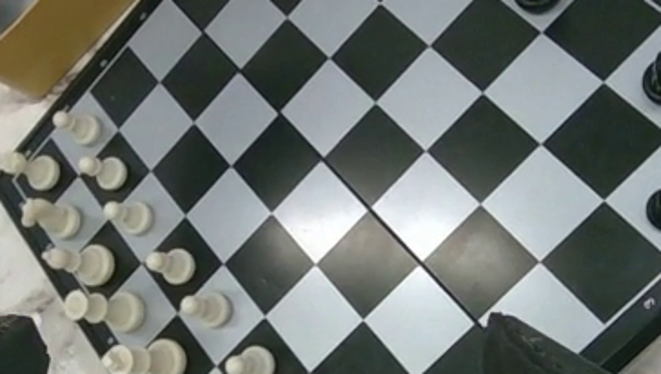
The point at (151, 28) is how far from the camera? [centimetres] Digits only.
39.4
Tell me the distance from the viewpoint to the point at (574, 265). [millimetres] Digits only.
289
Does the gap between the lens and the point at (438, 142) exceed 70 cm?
No
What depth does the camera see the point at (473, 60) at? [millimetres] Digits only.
322
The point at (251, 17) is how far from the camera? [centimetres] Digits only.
37.1
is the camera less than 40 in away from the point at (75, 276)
Yes
